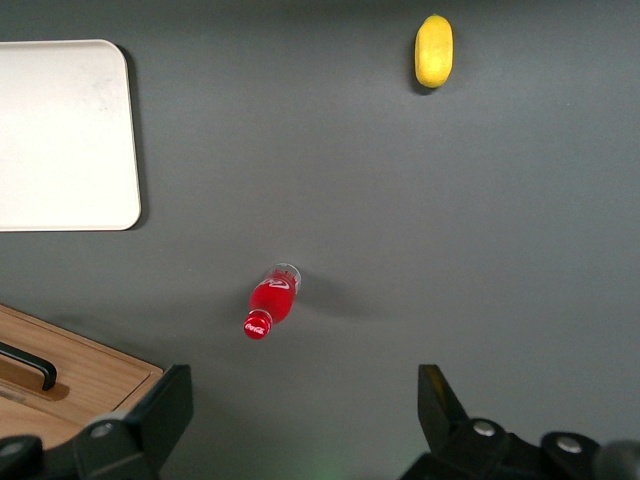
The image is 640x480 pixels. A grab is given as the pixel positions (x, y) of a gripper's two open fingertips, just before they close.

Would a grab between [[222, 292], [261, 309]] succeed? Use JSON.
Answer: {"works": false, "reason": "finger_hits_object"}

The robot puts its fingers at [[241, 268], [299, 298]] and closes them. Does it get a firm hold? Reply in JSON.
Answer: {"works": false, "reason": "misses"}

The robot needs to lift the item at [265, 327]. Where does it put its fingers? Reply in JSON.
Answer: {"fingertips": [[242, 309], [280, 327]]}

